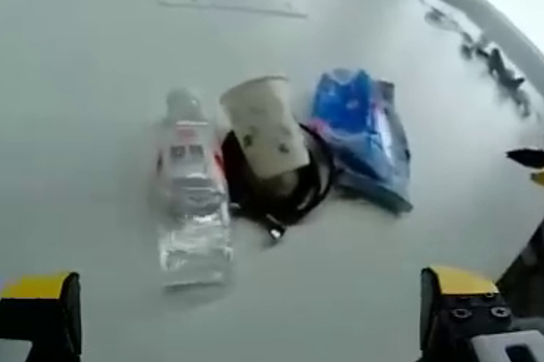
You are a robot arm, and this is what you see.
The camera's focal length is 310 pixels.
In this frame rotated by 180 degrees, is the paper cup at pixel (264, 125) to the left or right of the blue packet at pixel (356, 118)? -> right
Rotate this image 180 degrees: would the paper cup at pixel (264, 125) then appear higher than the bottle at pixel (196, 250)? -> no
A list of the two items meant to run from right to left was accidentally written left to right. Which item heads that mistaken list, the paper cup at pixel (264, 125) or the blue packet at pixel (356, 118)? -> the paper cup
In a coordinate system for this image where y increases upward, would the paper cup at pixel (264, 125) get a higher y value than the bottle at pixel (196, 250)? -> yes
